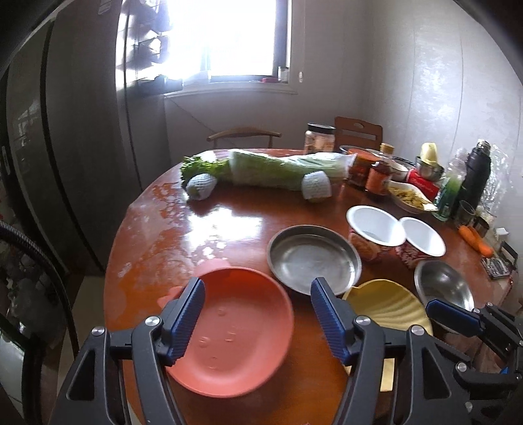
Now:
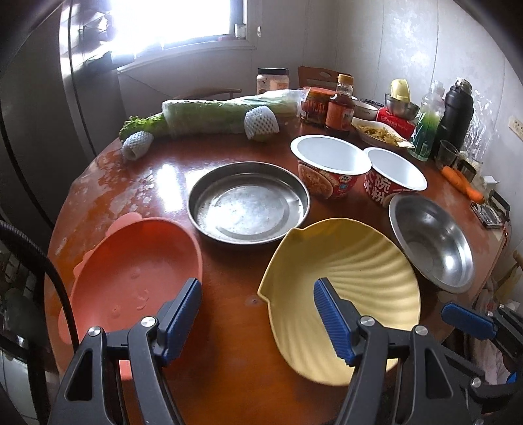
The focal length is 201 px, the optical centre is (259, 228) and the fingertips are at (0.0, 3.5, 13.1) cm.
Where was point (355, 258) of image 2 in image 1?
[389, 308]
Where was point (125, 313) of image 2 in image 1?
[213, 343]
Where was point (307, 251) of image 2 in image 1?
[358, 303]
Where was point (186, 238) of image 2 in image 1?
[275, 289]
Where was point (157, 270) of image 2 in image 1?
[243, 311]
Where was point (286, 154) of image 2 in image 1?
[334, 216]
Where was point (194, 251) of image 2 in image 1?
[282, 299]
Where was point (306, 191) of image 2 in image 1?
[357, 256]
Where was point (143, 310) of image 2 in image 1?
[232, 342]
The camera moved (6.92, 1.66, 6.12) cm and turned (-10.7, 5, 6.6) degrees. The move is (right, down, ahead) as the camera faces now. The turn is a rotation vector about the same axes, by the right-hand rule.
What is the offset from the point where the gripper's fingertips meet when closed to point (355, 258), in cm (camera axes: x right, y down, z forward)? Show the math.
Same point in image 1: (389, 308)
Lens distortion: too large to triangulate
Depth ≈ 18.6 cm
Right of the camera ≈ 9.7 cm
Down from the camera ≈ 3.0 cm
From the fingertips = (right, down, depth) - fingertips = (9.7, 3.0, 18.6) - (0.0, 3.5, 13.1) = (9.7, -0.5, 5.5) cm
Between the fingers? no
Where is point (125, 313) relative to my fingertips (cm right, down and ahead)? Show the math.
Same point in image 1: (213, 343)
Lens distortion: too large to triangulate
Depth ≈ 13.9 cm
Right of the camera ≈ -12.1 cm
Down from the camera ≈ 7.6 cm
From the fingertips = (right, down, depth) - fingertips = (-12.1, 7.6, 13.9) - (0.0, 3.5, 13.1) = (-12.1, 4.1, 0.8) cm
Between the fingers? no
